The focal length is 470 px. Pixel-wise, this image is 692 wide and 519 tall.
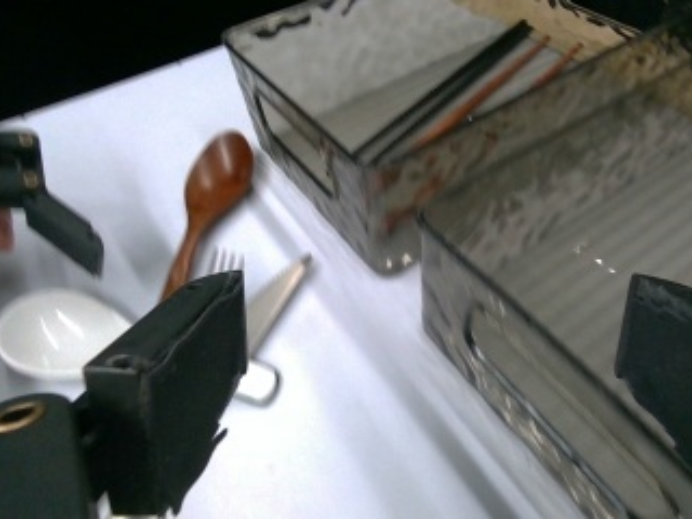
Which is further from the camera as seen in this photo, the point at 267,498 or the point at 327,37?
the point at 327,37

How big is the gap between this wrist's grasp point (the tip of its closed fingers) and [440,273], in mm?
64

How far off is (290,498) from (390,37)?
0.30m

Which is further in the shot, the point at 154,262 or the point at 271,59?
the point at 271,59

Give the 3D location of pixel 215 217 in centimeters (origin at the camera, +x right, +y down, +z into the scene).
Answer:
(-7.6, -2.5, 28.1)

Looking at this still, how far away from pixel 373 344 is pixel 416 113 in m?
0.18

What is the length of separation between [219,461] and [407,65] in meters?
0.30

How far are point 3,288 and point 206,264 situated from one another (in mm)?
114

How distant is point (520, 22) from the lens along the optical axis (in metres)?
0.38

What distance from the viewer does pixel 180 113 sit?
1.204 feet

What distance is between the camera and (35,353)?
0.23 m

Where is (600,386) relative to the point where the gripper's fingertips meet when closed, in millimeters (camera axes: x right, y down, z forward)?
(49, 27, 8)

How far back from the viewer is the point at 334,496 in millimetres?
185

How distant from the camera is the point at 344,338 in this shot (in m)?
0.23

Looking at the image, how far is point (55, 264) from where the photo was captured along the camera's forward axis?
0.28 m

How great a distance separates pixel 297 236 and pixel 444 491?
15.5 cm

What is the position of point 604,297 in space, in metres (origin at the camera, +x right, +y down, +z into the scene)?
(0.126, 0.019, 0.220)

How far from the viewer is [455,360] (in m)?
0.20

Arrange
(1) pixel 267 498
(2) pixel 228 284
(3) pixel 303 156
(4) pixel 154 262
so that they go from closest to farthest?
1. (2) pixel 228 284
2. (1) pixel 267 498
3. (3) pixel 303 156
4. (4) pixel 154 262

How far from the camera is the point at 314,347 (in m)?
0.23

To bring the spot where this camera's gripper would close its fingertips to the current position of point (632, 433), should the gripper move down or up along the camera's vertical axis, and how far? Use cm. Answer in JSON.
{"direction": "down", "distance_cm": 3.9}

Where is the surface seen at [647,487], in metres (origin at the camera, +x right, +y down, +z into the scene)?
(0.082, 0.062, 0.121)

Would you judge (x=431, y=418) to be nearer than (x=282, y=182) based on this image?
Yes

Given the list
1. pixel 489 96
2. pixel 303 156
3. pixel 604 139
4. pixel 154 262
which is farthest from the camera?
pixel 489 96

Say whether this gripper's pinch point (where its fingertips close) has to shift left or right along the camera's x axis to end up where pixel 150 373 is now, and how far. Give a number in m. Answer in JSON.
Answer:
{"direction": "left", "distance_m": 0.043}

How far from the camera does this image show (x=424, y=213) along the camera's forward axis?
0.17 meters

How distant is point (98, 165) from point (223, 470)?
0.785ft
